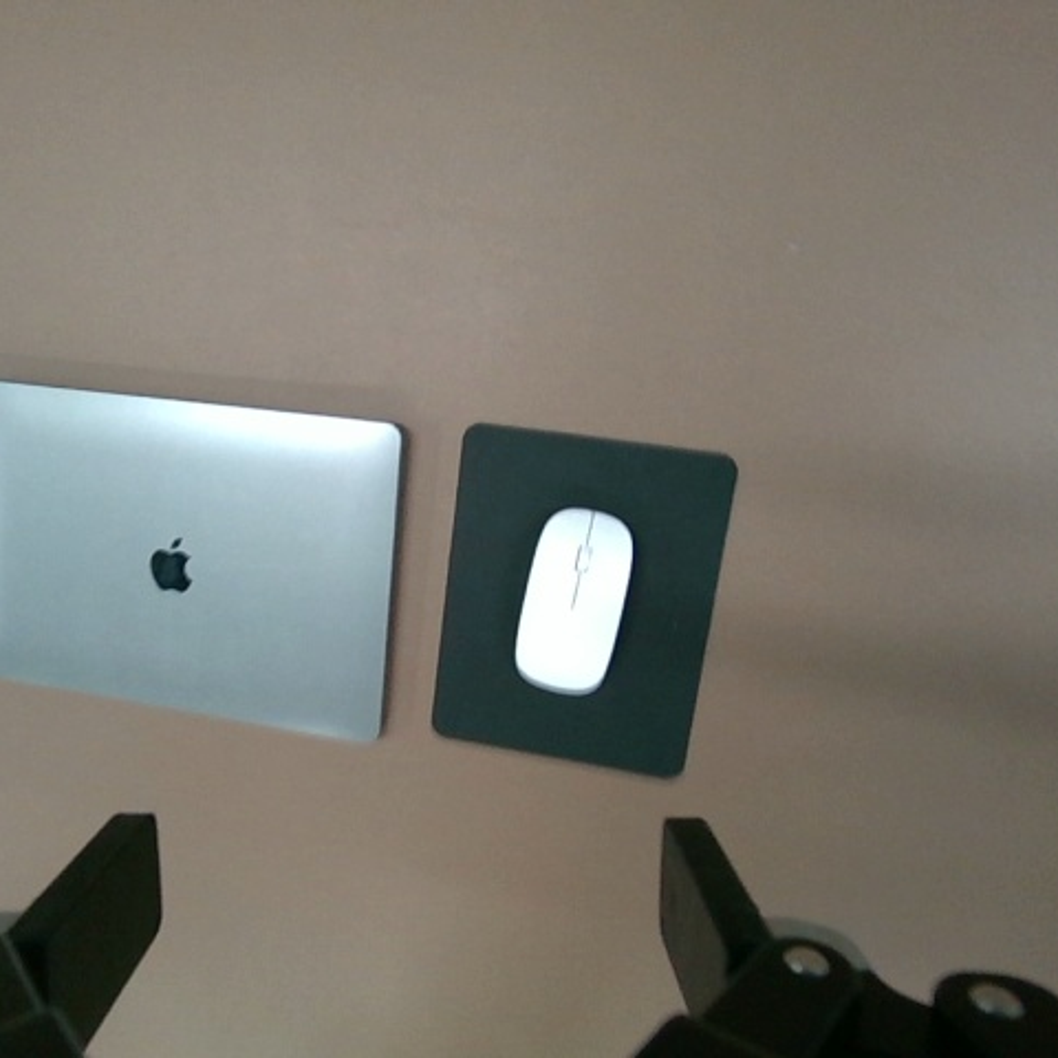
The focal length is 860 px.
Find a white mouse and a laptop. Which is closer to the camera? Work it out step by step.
White mouse: at (571, 616), depth ≈ 51.4 cm
Laptop: at (179, 552), depth ≈ 56.7 cm
Compare the depths: 51.4 < 56.7
Closer to the camera: white mouse
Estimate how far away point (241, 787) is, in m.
0.603
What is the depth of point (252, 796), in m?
0.603
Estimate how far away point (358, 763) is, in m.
0.582
